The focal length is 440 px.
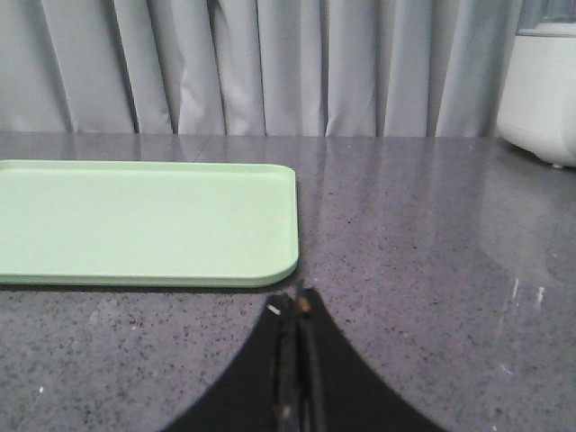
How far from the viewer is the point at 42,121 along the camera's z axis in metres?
0.756

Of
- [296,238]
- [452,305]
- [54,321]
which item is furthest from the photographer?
[296,238]

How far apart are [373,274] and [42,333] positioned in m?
0.223

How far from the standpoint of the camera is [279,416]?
0.212ft

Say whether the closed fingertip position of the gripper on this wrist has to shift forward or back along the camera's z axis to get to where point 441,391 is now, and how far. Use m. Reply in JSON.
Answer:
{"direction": "forward", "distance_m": 0.112}

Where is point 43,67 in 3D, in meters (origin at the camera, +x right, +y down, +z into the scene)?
(-0.391, -0.223, 0.724)

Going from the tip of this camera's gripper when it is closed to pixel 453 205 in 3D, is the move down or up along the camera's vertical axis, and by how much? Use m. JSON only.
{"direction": "up", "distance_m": 0.032}

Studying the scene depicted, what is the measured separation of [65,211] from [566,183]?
0.561m

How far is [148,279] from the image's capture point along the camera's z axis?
11.97 inches

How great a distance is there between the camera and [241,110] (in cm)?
74.7

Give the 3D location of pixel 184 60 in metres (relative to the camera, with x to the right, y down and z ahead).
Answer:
(-0.164, -0.234, 0.720)

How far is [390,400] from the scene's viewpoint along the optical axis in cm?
6.8

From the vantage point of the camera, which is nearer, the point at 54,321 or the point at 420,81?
the point at 54,321

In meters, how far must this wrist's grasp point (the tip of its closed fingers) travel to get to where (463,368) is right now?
0.169

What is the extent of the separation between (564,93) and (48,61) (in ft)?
2.457

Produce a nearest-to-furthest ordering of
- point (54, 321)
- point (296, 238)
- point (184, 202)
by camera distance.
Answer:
point (54, 321)
point (296, 238)
point (184, 202)

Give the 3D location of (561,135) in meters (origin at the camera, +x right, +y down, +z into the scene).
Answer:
(0.341, -0.087, 0.553)

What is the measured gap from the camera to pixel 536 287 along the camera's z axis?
320 mm

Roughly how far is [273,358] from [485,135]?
77.2cm

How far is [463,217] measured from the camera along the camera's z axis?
1.436ft

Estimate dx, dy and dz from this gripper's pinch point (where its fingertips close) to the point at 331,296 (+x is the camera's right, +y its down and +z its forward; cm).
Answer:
(2.9, 3.1, 19.0)

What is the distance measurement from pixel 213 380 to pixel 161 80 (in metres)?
0.612

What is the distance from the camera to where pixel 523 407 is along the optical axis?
22.0 centimetres

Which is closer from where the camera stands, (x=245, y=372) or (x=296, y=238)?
(x=245, y=372)

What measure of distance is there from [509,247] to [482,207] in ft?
0.304

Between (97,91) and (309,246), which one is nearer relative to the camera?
(309,246)

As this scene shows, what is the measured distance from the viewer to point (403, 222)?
425 millimetres
